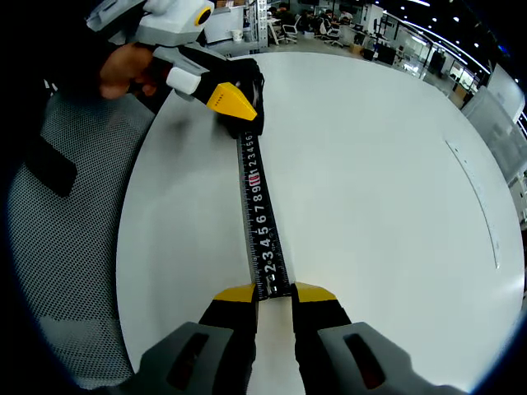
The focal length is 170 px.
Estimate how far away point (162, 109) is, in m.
0.262
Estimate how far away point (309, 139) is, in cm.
19.7
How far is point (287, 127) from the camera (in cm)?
20.8
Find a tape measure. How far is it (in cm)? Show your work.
Position in the image: (266, 257)
Edge pixels: (244, 219), (272, 213)
Span in pixels = √((272 − 244)² + (219 − 213)²) = 29 px
True span ≈ 2.3 cm
Distance = focal length × true span ÷ span in pixels = 170 × 2.3 ÷ 29 = 13.5 cm
